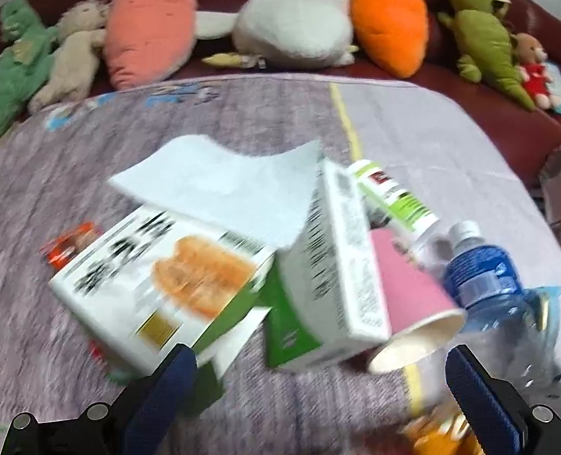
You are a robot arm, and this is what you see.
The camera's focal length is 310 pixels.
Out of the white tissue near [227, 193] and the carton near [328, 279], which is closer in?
The carton

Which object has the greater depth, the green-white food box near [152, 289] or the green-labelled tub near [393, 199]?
The green-labelled tub

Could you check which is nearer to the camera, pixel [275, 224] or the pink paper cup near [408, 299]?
The pink paper cup near [408, 299]

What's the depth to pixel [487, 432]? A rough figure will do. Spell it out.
Two inches

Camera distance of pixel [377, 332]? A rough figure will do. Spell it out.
Six inches

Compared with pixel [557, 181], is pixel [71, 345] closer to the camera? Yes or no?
Yes

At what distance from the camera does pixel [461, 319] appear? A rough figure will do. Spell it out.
Six inches

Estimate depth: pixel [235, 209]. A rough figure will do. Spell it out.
Eight inches

